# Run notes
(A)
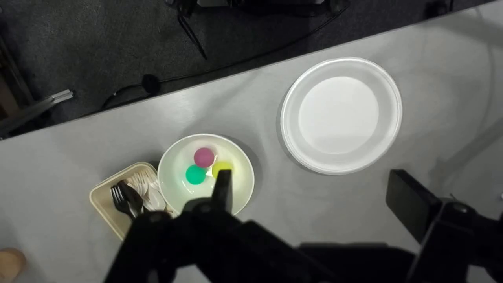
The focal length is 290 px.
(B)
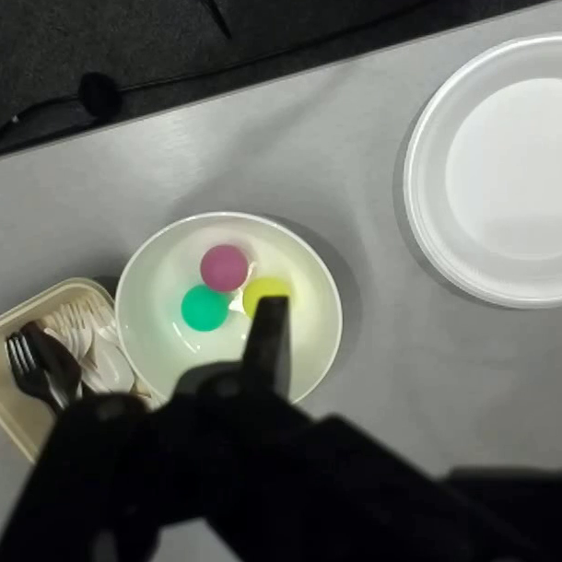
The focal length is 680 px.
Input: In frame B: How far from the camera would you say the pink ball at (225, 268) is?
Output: 54.5 cm.
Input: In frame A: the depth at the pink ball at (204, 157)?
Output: 54.5 cm.
